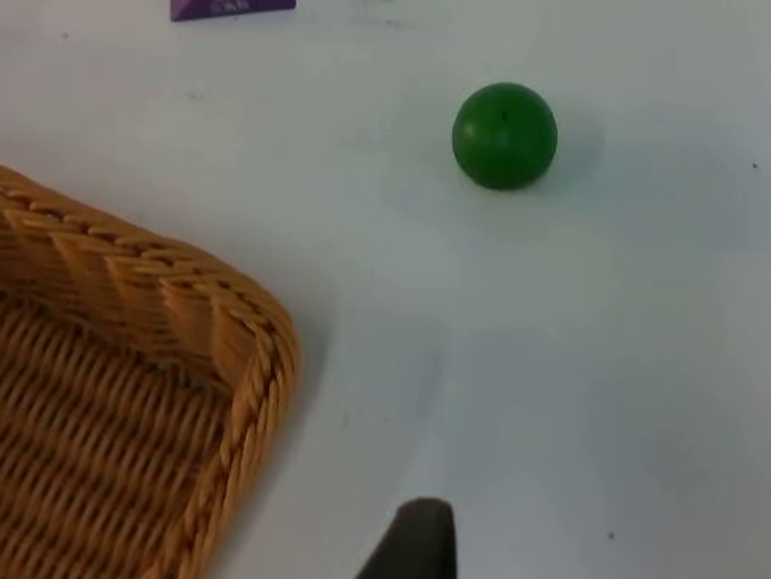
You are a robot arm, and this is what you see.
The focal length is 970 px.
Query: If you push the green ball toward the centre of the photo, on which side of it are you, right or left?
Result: right
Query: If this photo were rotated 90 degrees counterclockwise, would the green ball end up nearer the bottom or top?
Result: top
